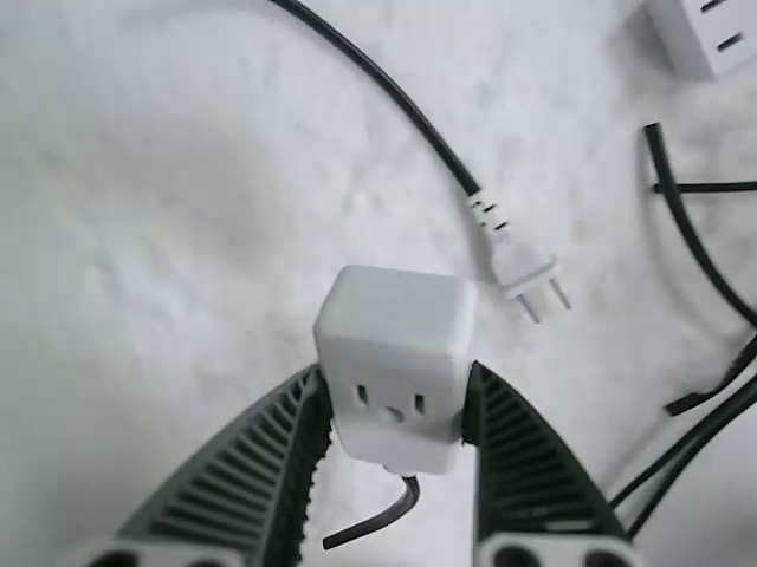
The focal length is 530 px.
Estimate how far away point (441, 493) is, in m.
0.237
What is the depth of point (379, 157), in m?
0.182
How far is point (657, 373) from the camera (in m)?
0.213
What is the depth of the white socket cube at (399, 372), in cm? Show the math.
Real size ≈ 3.0 cm
Edges: (319, 363), (467, 380)
Size in the image = sqrt((467 - 319)^2 + (380 - 363)^2) = 149 px
Distance = focal length * real size / size in the image = 530 * 3.0 / 149 = 10.7 cm
